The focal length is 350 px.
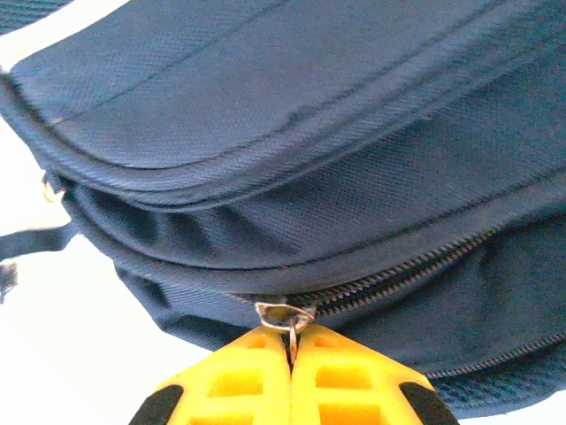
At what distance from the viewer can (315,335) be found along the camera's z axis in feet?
0.275

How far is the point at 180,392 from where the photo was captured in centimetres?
6.0

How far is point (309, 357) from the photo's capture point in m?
0.072

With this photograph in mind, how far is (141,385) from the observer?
21.1 cm

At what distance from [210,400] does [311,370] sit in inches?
0.79

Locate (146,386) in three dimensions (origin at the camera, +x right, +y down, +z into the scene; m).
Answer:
(-0.086, 0.107, 0.211)

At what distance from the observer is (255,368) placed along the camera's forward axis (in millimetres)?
71

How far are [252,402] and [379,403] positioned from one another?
0.022m

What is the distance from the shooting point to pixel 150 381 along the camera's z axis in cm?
21.0

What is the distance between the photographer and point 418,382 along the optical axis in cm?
6.2

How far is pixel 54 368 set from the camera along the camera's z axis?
0.745 ft

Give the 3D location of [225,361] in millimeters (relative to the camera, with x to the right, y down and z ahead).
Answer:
(-12, 31, 72)

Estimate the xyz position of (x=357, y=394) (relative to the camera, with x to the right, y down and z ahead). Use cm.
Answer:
(1.2, 3.1, 5.9)

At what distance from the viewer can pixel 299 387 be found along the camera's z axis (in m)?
0.062
